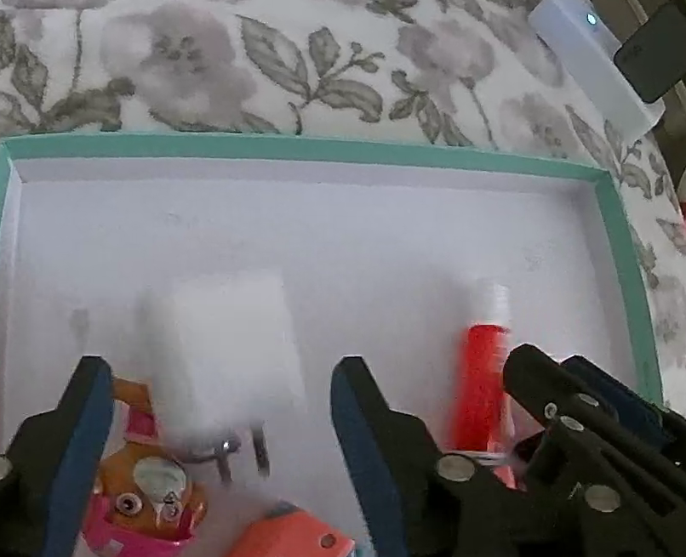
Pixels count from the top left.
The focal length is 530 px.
pixel (400,274) vs pixel (109,233) closest: pixel (109,233)
true distance pixel (547,41) to pixel (547,333): 21.0 centimeters
sensor-to-pixel (608,364) distance: 25.4 centimeters
pixel (547,333) camera depth: 24.4 centimeters
